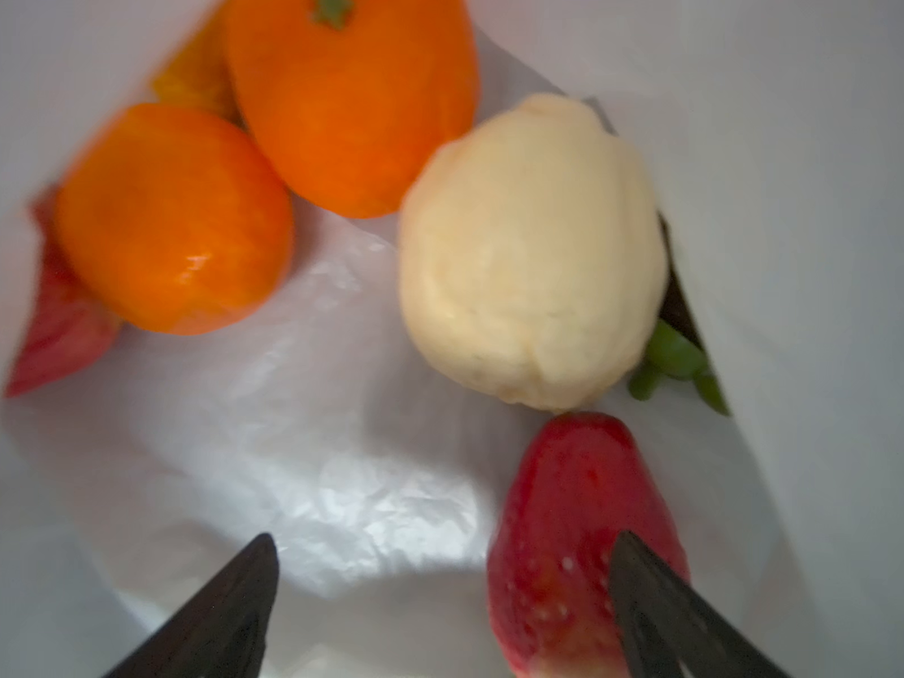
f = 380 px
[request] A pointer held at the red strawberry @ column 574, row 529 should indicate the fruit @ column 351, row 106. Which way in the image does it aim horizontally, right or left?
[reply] Left
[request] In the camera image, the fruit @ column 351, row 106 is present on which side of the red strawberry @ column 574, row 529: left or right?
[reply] Left
